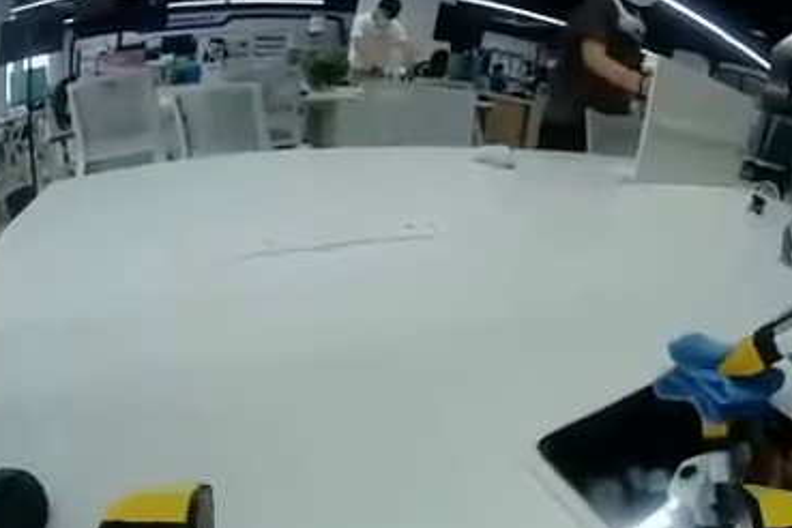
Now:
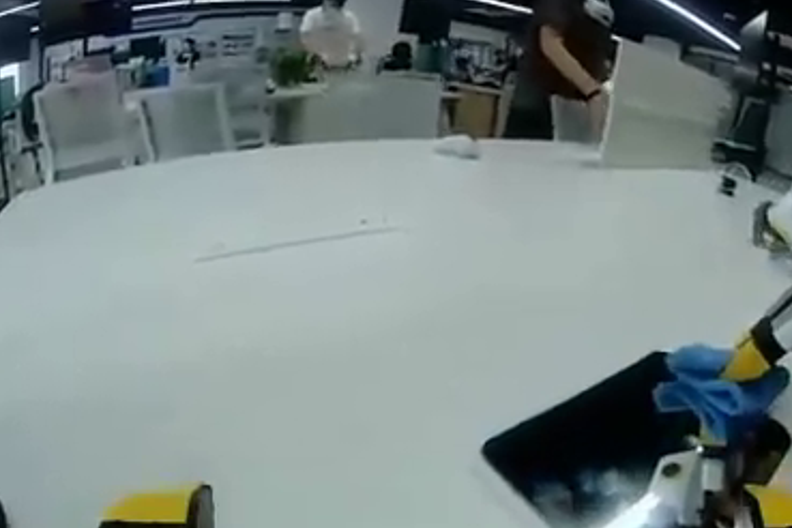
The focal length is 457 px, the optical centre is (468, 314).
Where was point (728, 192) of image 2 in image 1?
[758, 210]
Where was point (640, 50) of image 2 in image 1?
[670, 65]
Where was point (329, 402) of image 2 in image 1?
[383, 397]
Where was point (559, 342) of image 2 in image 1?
[600, 349]
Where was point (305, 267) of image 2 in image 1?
[352, 267]
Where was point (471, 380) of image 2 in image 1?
[519, 382]
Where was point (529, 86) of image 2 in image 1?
[563, 98]
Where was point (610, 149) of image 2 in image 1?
[644, 164]
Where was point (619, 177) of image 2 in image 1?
[651, 192]
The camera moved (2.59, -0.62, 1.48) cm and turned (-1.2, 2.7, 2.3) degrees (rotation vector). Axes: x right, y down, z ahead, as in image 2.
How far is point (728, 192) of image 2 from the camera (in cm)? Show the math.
Match in image 1: (758, 210)
Lens distortion: too large to triangulate
Depth by eye ≈ 130.3 cm
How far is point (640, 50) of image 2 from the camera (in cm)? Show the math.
Match in image 1: (670, 65)
Lens distortion: too large to triangulate
Depth by eye ≈ 110.9 cm
